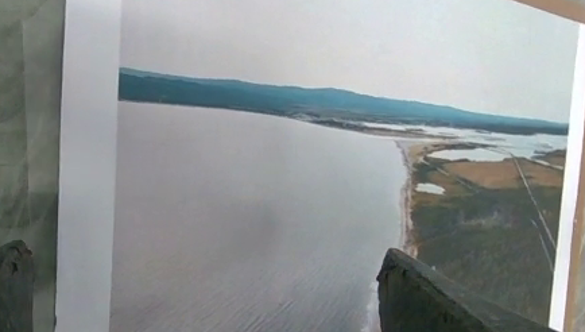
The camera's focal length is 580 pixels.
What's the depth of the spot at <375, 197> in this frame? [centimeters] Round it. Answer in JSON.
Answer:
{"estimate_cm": 24}
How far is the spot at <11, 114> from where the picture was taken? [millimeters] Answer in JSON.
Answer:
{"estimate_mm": 149}
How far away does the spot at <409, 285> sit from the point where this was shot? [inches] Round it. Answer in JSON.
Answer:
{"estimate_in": 5}
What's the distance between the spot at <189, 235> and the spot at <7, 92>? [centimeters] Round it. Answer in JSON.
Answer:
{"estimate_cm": 7}
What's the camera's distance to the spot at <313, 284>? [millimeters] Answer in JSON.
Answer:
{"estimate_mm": 221}
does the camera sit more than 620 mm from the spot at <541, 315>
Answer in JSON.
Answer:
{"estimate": false}
